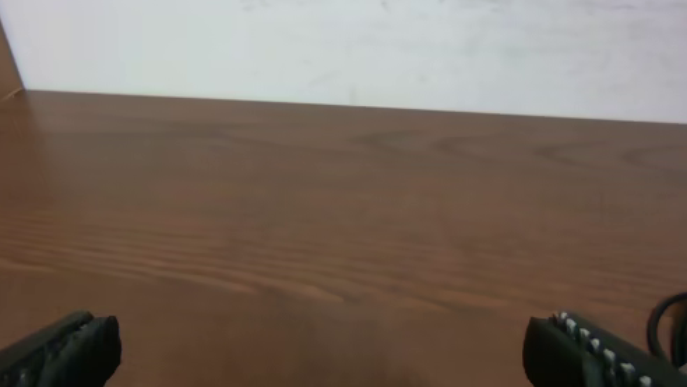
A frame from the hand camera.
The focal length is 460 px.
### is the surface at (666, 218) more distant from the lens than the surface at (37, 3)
no

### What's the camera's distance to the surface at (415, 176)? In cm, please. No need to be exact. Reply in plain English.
Somewhere near 47 cm.

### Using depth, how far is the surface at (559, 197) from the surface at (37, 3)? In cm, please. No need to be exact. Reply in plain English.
~68 cm

